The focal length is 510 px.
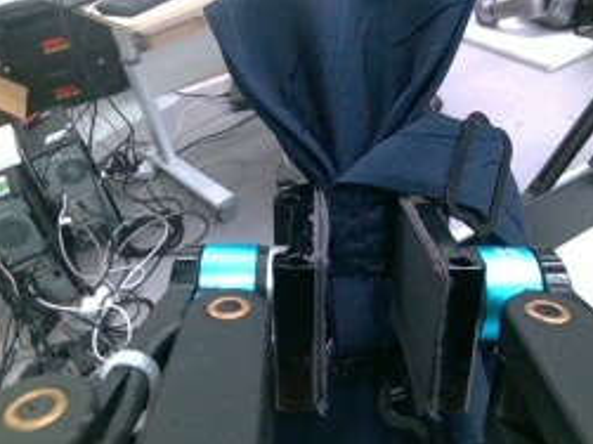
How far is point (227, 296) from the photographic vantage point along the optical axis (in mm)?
75

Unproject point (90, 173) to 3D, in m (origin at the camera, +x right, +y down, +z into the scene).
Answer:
(-0.588, -0.139, 1.476)

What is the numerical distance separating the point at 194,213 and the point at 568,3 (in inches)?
70.12

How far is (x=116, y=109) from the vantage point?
2412mm

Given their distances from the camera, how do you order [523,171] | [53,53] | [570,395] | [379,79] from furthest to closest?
1. [53,53]
2. [523,171]
3. [379,79]
4. [570,395]

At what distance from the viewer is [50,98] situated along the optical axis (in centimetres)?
247.0

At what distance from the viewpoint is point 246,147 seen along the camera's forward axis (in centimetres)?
195.4

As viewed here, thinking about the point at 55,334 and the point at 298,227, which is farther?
the point at 55,334

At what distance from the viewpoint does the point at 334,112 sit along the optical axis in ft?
0.32

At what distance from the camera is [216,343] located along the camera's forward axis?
64 millimetres

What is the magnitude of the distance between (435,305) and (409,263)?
0.53 inches

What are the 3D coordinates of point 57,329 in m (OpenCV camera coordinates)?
(-0.615, 0.277, 1.342)

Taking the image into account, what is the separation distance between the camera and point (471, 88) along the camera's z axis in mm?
2042

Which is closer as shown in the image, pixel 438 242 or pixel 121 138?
pixel 438 242

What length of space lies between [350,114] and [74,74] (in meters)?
2.67

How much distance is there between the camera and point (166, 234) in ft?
5.19

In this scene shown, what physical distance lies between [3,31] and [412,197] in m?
2.67
